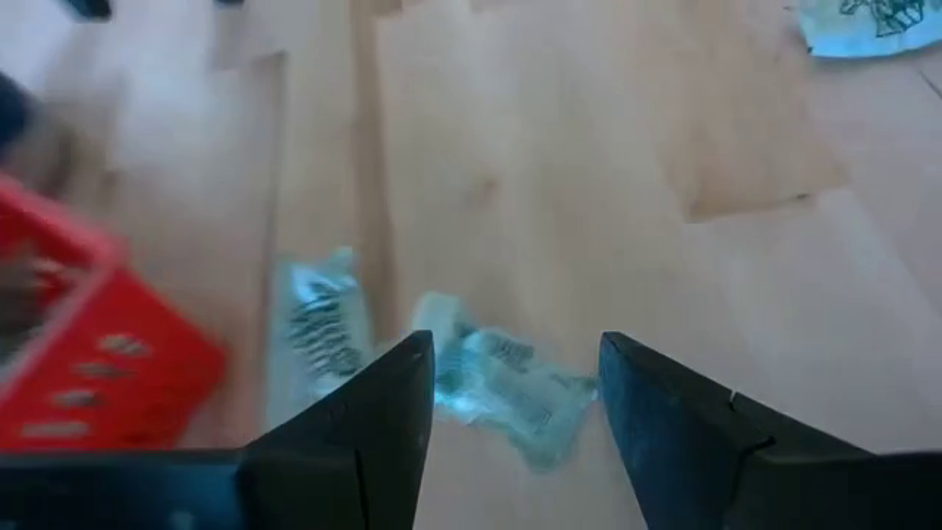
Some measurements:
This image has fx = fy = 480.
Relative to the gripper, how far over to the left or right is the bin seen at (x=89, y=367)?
left: 0.094 meters
